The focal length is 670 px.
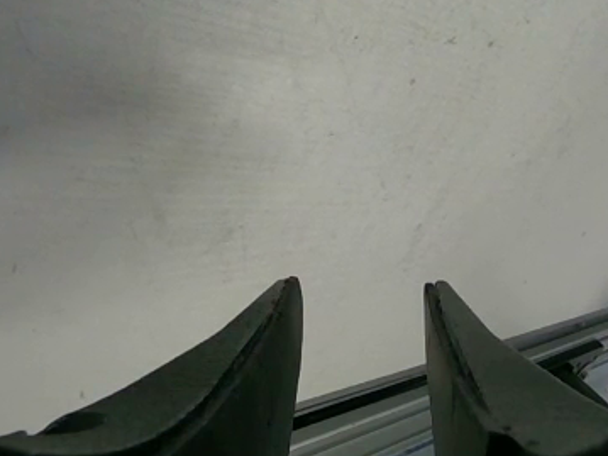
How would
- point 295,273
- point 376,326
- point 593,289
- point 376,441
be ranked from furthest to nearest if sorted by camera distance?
point 593,289 → point 376,441 → point 376,326 → point 295,273

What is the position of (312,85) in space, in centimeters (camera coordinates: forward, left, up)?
(20.9, -0.3, 4.4)

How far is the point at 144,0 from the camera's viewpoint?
0.16m

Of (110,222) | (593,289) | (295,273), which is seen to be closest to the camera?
(110,222)

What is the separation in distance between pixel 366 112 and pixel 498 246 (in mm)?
167

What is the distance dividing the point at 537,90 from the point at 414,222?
0.08 meters

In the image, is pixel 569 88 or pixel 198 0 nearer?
pixel 198 0

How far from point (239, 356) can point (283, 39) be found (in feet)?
0.39

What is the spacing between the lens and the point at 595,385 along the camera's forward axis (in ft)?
2.56

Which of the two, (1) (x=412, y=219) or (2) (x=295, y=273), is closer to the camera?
(2) (x=295, y=273)

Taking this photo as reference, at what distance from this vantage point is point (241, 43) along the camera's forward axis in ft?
0.61

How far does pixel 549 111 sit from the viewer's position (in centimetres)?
30.7

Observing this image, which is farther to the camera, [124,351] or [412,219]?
[412,219]

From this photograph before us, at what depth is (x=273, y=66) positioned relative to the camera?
19.6 cm

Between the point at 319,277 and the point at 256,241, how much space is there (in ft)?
0.15

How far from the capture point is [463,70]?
9.78 inches

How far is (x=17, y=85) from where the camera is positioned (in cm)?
15.8

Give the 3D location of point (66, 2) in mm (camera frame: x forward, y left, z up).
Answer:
(152, 52, 50)

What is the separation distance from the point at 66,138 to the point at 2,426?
0.343 feet

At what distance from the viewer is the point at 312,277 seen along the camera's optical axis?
27.3 centimetres

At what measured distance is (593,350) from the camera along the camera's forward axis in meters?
0.62

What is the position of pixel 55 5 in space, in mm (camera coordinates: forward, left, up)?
(151, 54, 49)

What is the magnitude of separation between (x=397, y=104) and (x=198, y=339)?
0.11 meters
